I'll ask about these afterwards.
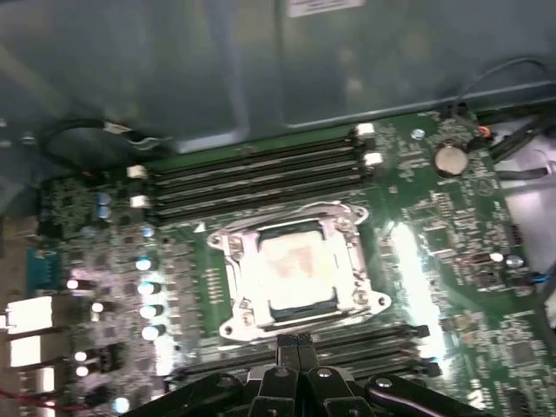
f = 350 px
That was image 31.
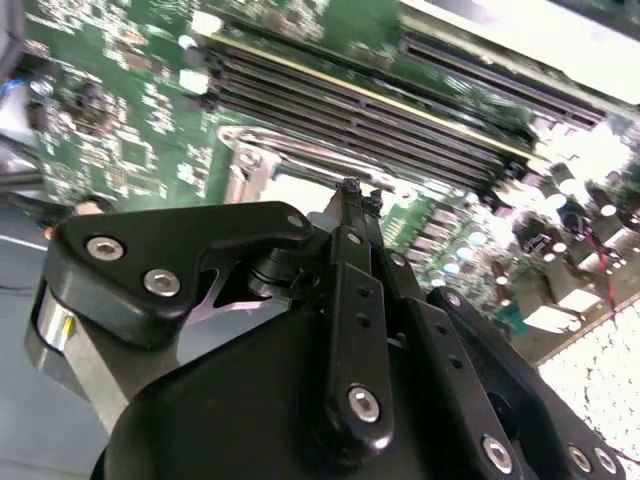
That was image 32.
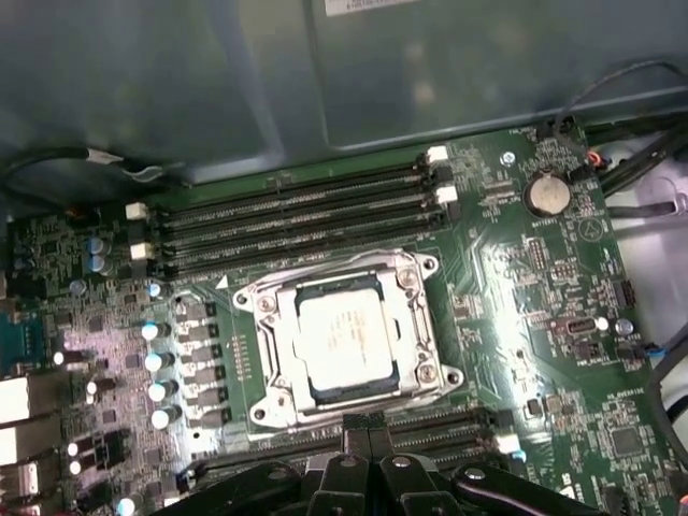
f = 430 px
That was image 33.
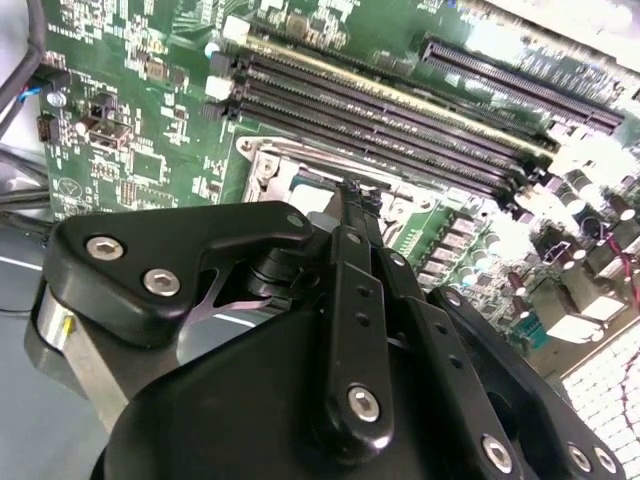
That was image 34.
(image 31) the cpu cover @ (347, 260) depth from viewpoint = 210mm
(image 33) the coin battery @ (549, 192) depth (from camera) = 211mm
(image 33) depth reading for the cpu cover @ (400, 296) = 204mm
